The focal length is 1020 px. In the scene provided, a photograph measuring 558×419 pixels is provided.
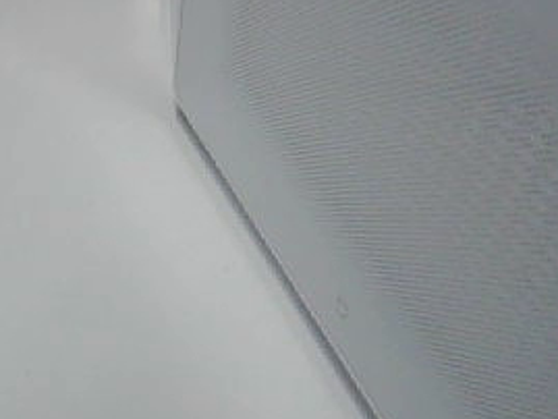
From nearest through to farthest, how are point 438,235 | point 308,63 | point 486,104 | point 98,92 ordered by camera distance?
point 486,104
point 438,235
point 308,63
point 98,92

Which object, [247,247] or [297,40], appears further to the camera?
[247,247]

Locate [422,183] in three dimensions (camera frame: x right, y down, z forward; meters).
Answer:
(0.048, -0.009, 0.352)

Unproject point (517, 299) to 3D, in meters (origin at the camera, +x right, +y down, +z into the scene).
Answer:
(0.072, 0.028, 0.323)

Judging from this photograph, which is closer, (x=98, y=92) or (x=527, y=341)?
(x=527, y=341)

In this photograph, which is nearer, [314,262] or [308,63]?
[308,63]

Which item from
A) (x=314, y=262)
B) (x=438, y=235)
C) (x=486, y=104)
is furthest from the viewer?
(x=314, y=262)

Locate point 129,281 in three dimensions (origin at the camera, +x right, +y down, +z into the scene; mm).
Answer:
(-69, 33, 472)

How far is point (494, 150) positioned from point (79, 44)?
0.330 metres

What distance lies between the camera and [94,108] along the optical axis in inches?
21.47

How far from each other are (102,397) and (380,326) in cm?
12.1

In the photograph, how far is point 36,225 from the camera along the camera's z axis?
48.7 centimetres

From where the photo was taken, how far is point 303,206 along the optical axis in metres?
0.440

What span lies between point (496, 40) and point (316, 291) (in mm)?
187

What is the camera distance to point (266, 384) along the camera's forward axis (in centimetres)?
44.6

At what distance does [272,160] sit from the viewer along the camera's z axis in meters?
0.455

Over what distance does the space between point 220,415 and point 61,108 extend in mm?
201

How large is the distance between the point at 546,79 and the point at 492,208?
52 mm

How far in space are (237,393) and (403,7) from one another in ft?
0.620

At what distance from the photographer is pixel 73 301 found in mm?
460

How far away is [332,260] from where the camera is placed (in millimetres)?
431

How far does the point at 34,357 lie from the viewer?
43.7 cm

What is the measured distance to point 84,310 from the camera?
1.503 feet
